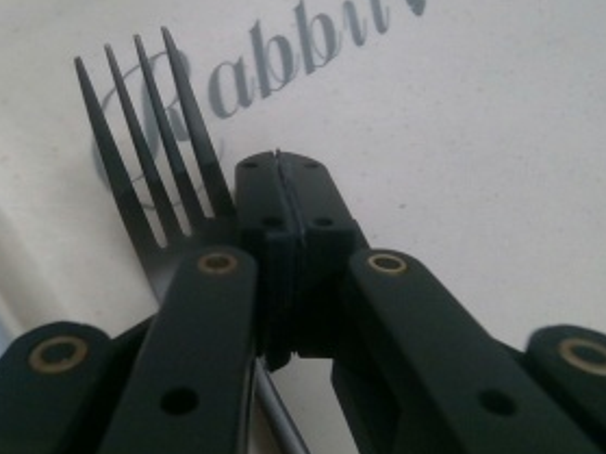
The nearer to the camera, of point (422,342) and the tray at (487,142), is point (422,342).
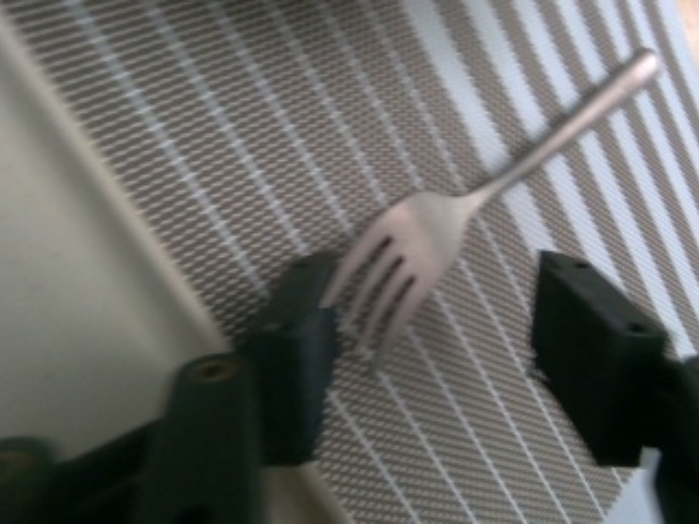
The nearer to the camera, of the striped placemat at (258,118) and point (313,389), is point (313,389).
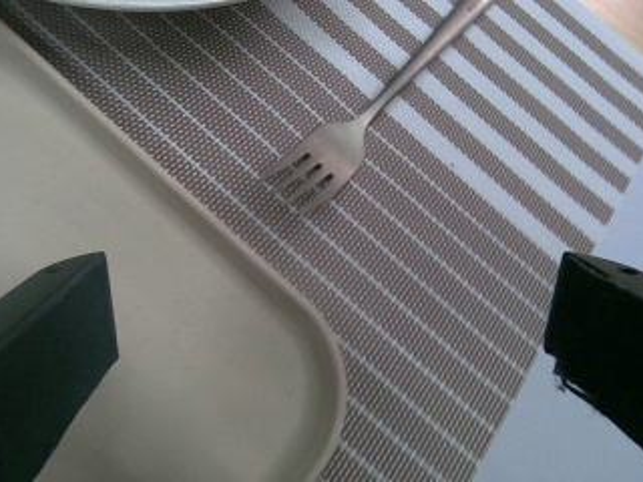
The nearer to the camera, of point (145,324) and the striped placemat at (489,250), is point (145,324).
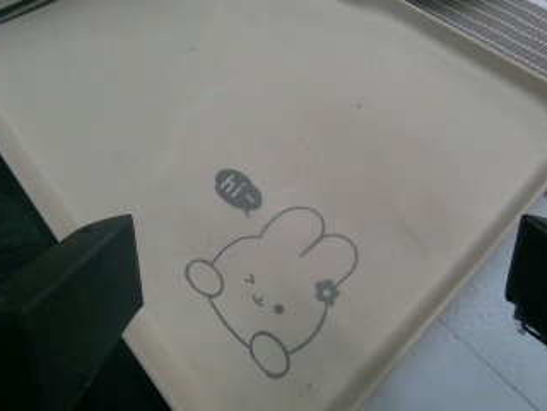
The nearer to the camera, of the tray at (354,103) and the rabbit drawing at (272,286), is the rabbit drawing.
